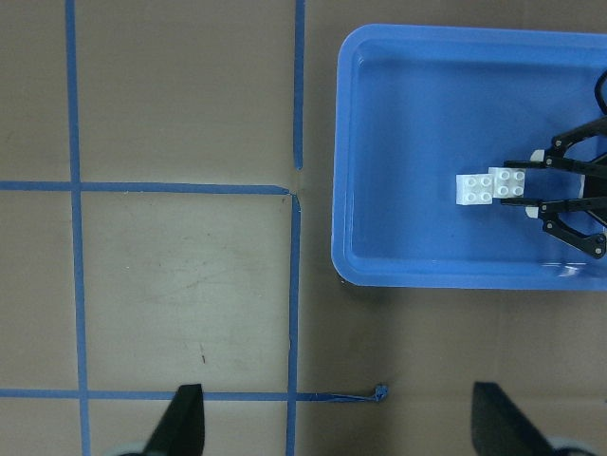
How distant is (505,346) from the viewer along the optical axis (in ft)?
1.668

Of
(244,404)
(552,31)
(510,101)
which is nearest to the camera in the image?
(552,31)

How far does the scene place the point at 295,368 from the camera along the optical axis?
505 millimetres

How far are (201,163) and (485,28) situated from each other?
0.336 m

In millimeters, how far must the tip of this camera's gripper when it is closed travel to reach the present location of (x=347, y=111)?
334

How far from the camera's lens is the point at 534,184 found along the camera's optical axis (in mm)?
485

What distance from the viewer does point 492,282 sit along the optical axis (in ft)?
1.532

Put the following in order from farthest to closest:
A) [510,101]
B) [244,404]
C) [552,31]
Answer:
1. [244,404]
2. [510,101]
3. [552,31]

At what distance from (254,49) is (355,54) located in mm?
107

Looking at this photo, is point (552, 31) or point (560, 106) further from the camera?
point (560, 106)

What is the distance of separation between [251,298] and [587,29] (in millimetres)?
467

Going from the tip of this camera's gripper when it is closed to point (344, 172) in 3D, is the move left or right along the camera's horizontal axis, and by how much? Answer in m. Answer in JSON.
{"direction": "right", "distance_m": 0.027}

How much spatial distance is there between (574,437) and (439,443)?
0.163 meters

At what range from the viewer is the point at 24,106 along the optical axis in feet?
1.527

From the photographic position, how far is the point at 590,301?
1.655 ft

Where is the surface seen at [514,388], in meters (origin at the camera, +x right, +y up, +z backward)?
(0.244, -0.185, -0.515)

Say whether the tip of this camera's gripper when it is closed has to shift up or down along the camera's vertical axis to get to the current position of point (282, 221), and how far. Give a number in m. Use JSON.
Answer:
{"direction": "up", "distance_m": 0.066}

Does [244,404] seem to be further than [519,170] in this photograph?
Yes

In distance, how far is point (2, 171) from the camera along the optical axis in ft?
1.550

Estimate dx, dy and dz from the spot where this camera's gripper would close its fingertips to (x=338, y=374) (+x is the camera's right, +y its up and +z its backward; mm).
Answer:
(25, -110, -347)

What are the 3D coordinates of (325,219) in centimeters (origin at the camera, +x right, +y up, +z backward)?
(2.2, 1.1, -48.7)

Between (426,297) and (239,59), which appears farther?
(426,297)

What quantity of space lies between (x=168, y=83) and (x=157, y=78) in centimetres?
1.2

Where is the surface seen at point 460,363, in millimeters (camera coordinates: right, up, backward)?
(179, -154, -510)

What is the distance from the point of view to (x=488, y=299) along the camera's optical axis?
19.75 inches

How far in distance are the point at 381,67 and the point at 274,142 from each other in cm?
13.8

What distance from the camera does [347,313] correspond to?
1.639 feet
